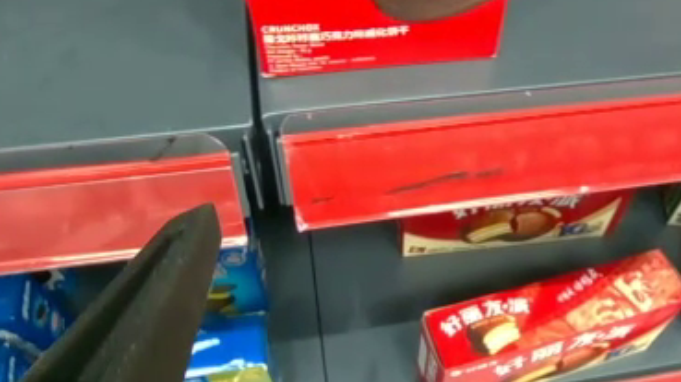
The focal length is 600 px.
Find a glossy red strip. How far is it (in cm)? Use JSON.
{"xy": [482, 159], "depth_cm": 23.1}
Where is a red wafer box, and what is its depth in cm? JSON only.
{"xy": [536, 331], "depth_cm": 48.0}
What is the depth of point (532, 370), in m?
0.515
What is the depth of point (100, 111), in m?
0.225
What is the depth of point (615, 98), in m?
0.236
